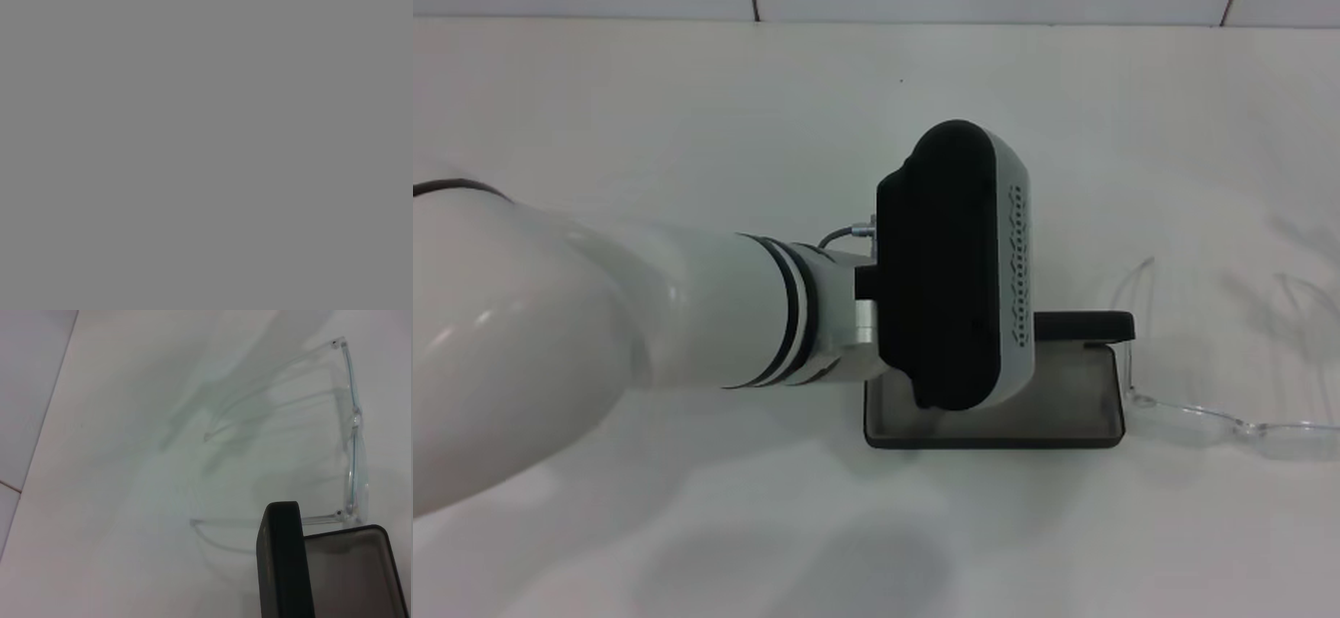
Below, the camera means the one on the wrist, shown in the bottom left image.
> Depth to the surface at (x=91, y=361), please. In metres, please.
I'd estimate 0.55 m.
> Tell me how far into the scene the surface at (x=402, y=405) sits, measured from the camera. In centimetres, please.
The camera is 30 cm from the surface at (x=402, y=405).
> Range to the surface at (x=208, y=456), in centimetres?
Roughly 36 cm.
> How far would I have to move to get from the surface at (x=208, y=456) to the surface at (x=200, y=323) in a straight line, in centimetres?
That's roughly 19 cm.
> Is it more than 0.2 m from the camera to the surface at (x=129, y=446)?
Yes.
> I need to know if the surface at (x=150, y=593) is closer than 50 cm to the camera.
Yes.
